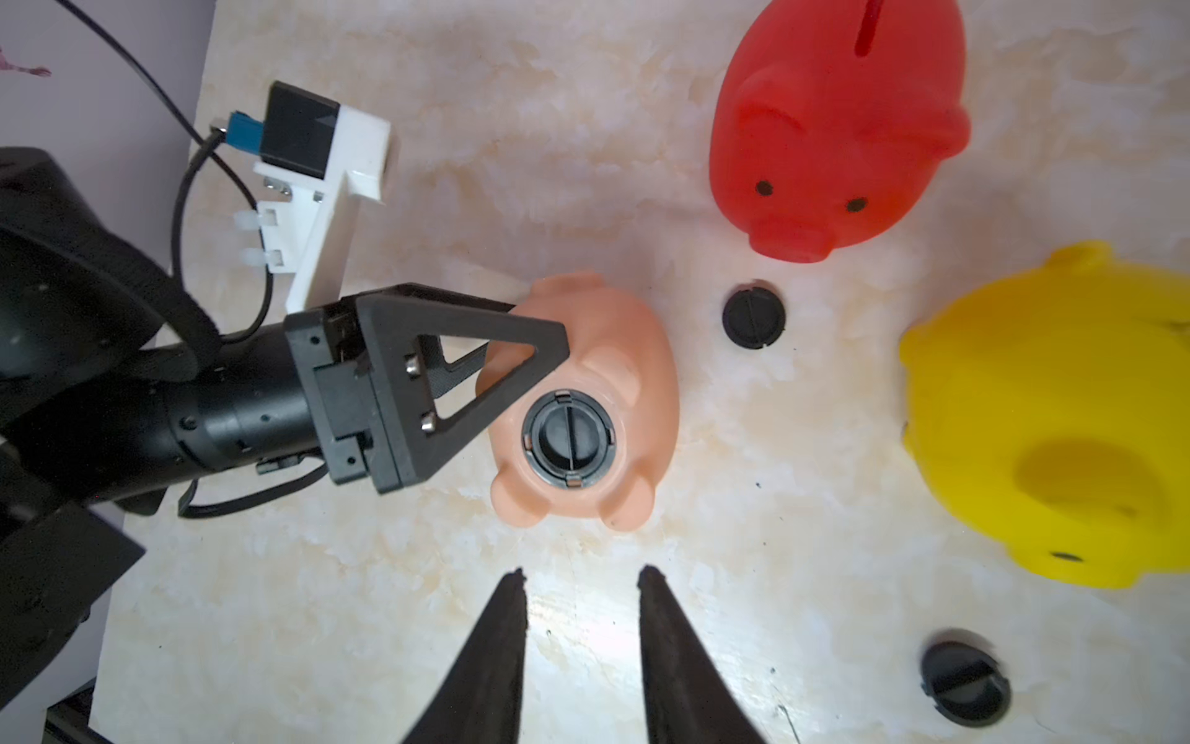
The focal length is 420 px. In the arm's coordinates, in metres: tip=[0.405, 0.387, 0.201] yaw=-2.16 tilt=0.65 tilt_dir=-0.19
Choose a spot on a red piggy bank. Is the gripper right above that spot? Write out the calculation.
Red piggy bank: at (840, 117)
Where the gripper would land: (640, 511)
Gap right in the image ≈ 0.082 m
Gap up in the image ≈ 0.147 m
Image right, in the arm's axes = (cos(yaw), sin(yaw)) = (cos(-2.16), sin(-2.16)) = (-0.556, -0.831)
Image up, in the arm's axes = (-sin(yaw), cos(yaw)) = (0.831, -0.556)
Move = gap right × image right + gap up × image up = 0.082 × (-0.556, -0.831) + 0.147 × (0.831, -0.556) = (0.077, -0.150) m
Target = tip + move = (0.405, 0.387) + (0.077, -0.150) = (0.482, 0.237) m
Distance to move = √(0.077² + (-0.150)²) = 0.169 m
Lined up (within 0.02 m)? 0.169 ≥ 0.02, so no
